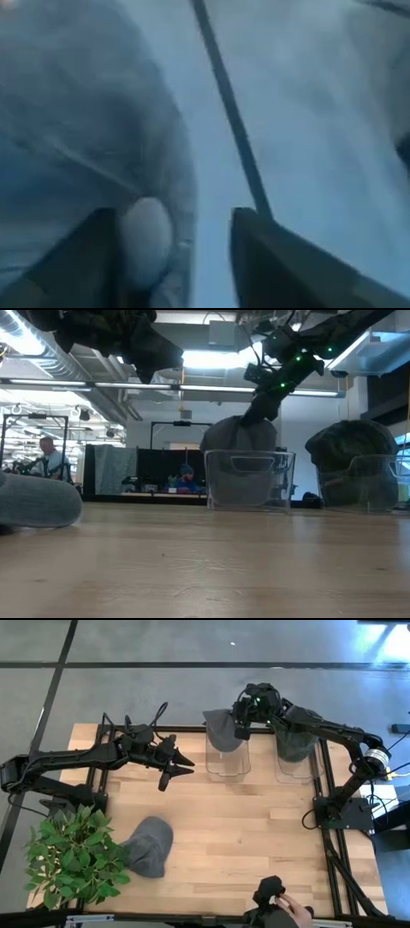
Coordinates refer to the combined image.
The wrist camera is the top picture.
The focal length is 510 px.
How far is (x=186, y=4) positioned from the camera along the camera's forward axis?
6.873ft

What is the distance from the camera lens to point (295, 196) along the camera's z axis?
2062 millimetres

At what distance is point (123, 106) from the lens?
102 mm

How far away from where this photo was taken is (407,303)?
72 mm

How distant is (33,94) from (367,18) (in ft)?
10.812

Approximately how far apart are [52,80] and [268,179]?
1.902 meters

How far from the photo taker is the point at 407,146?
2.660 metres

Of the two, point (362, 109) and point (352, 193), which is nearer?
point (352, 193)

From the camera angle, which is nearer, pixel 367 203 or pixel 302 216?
pixel 302 216

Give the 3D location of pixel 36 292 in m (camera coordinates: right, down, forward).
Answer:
(-0.022, 0.019, 0.065)

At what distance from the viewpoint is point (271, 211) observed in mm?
1931

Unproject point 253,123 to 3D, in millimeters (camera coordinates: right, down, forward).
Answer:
(181, -121, 2074)

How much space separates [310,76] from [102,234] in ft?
8.132

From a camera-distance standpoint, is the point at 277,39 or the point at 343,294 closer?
the point at 343,294

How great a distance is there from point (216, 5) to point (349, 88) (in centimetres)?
86.0

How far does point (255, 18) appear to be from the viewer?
7.830 ft

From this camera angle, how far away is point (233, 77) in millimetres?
2097
